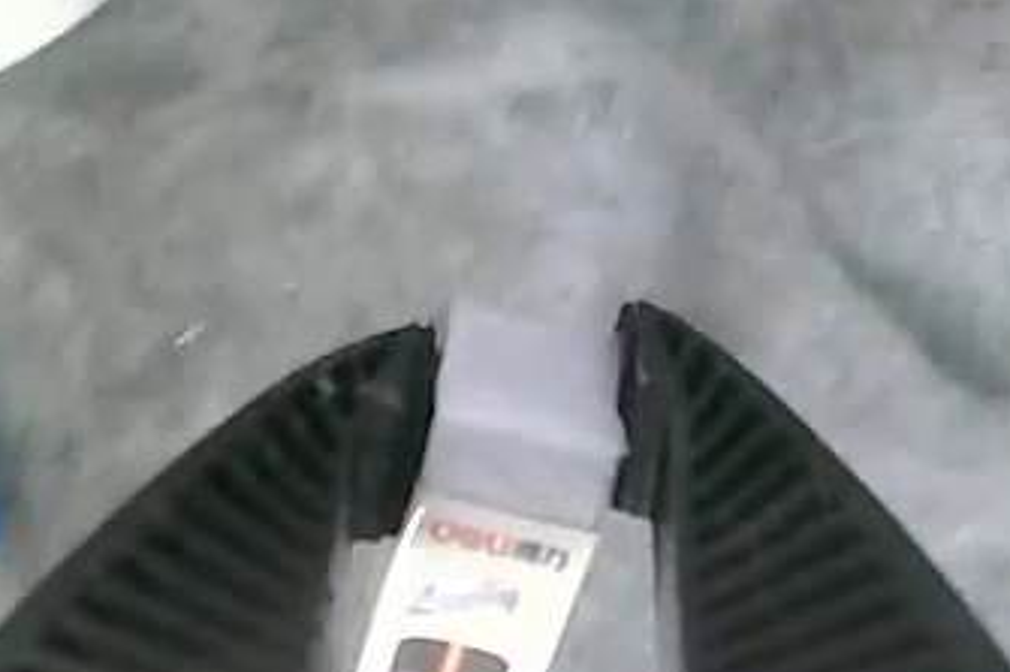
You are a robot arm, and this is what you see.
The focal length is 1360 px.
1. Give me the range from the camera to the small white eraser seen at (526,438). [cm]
Maybe 12.1 cm.
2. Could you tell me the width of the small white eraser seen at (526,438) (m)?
About 0.017 m, judging by the image.
